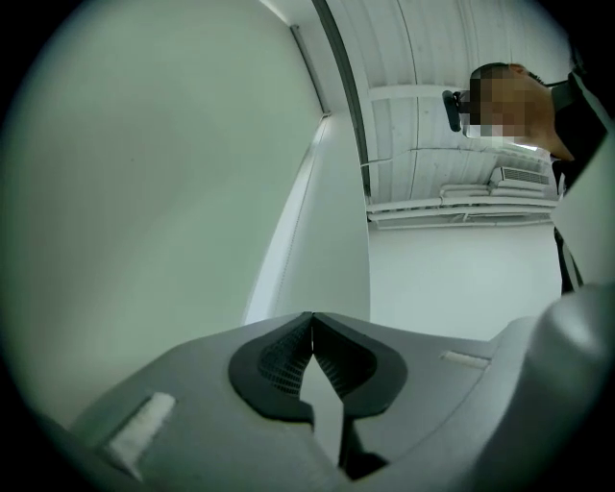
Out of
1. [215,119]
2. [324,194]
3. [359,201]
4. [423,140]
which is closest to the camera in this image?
[215,119]

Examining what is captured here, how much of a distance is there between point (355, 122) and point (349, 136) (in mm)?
892

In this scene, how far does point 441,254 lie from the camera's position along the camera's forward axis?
4.663ft

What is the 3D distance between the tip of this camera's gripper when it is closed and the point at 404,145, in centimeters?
184.6

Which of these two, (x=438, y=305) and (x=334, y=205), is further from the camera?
(x=438, y=305)

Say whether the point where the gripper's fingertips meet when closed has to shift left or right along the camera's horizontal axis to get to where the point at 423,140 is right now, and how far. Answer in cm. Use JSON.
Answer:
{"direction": "right", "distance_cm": 119.4}

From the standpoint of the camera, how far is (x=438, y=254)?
1436 mm

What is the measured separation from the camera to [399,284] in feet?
4.717

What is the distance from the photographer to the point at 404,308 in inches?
50.47

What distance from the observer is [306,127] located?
571 millimetres

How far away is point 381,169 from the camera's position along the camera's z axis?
4.986 ft

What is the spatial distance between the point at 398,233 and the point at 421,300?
0.903 meters

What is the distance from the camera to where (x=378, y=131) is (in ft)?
3.842

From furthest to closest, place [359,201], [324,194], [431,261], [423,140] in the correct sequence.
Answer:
[431,261] > [423,140] > [324,194] > [359,201]

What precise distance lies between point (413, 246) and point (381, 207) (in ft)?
2.229

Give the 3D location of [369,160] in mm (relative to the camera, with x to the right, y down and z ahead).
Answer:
(621, -831, 1304)

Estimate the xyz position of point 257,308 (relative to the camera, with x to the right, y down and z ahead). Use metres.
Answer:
(-0.098, 0.127, 0.255)

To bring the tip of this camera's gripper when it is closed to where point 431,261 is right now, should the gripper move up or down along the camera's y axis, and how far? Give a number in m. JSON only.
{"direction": "down", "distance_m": 0.178}

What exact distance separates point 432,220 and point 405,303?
46.89 inches

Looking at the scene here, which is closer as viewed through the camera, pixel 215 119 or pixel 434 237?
pixel 215 119

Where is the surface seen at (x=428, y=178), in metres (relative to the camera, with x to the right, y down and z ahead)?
(1.486, -0.800, 1.420)

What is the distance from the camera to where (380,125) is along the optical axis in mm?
1117

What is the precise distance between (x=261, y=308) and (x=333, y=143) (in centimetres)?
66.1

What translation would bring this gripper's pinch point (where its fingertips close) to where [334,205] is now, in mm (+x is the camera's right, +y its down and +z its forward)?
(56, -143, 229)

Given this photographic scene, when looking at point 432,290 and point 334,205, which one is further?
point 432,290

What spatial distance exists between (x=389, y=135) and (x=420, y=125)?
13.39 inches

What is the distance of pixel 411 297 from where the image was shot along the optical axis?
1315mm
